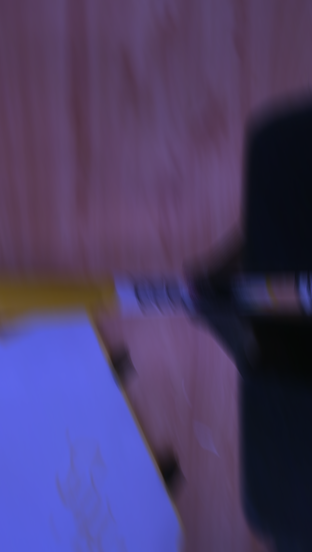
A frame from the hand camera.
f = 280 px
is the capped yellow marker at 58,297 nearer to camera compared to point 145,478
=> yes
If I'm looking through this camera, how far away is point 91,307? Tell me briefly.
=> The distance from the camera to point 91,307 is 9.1 centimeters.
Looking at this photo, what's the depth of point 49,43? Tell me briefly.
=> The camera sees point 49,43 at a depth of 28.3 centimeters.
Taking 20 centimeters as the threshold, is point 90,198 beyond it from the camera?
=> yes
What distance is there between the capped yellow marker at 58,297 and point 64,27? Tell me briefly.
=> Taking depth into account, the capped yellow marker at 58,297 and point 64,27 are 33.3 centimeters apart.
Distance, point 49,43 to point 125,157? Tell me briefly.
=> distance from point 49,43 to point 125,157 is roughly 13.4 centimeters
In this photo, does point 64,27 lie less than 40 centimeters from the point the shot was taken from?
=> yes
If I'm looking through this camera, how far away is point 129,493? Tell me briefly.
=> The distance from the camera to point 129,493 is 29.8 centimeters.
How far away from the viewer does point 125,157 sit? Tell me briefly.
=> From the viewpoint of this photo, point 125,157 is 30.5 centimeters away.
